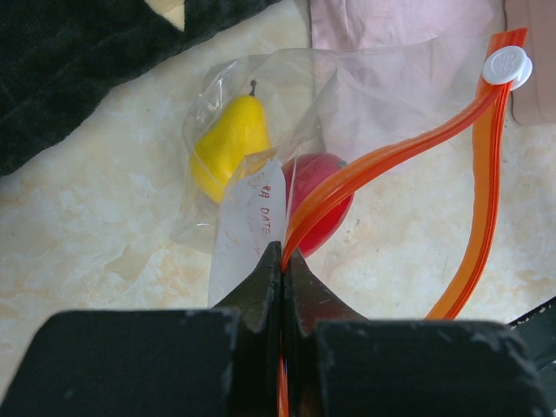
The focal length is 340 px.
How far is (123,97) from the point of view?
0.310m

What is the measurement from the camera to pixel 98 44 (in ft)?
0.777

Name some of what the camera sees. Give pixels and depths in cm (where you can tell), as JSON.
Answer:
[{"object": "zipper", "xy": [391, 156]}, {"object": "red fruit", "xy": [327, 222]}, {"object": "zip-top bag", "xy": [373, 95], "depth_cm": 34.2}, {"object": "white slider", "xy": [506, 65]}, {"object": "yellow pear", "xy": [228, 143], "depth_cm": 27.4}, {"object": "table", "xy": [87, 226], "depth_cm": 30.5}]

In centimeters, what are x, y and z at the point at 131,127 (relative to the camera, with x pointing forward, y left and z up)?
(31.2, 13.9, 7.6)

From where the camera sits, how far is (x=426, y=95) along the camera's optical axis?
1.145ft

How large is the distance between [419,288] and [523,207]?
0.165m

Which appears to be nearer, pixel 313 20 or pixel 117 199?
pixel 117 199

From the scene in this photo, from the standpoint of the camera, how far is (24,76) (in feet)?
0.695

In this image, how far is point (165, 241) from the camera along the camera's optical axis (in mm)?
319

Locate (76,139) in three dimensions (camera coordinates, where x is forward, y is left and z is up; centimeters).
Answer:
(30.2, 18.5, 6.3)

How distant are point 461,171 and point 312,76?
19.9cm

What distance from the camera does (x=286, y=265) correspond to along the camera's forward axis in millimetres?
120

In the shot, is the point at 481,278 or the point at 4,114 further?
the point at 481,278

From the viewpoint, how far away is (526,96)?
1.221 feet

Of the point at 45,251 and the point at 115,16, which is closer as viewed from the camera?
the point at 115,16

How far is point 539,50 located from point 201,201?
1.244ft

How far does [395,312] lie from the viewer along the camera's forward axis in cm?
36.7

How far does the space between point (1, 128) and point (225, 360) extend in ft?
0.905
